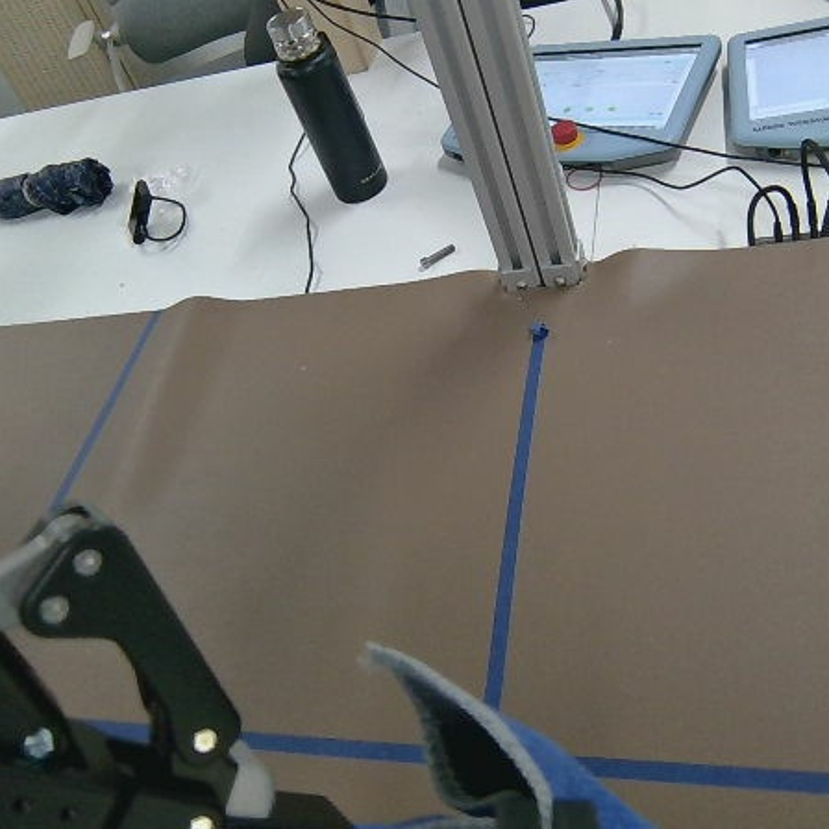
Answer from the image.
Could you tell me the width of the black bottle?
a: 6.8 centimetres
b: 12.5 centimetres
a
From this vantage point, how far off is the black bottle?
a: 95.2 centimetres
b: 44.3 centimetres
c: 9.6 centimetres
d: 20.6 centimetres
a
Give me a length estimate for the black bottle.
a: 11.6 centimetres
b: 23.1 centimetres
b
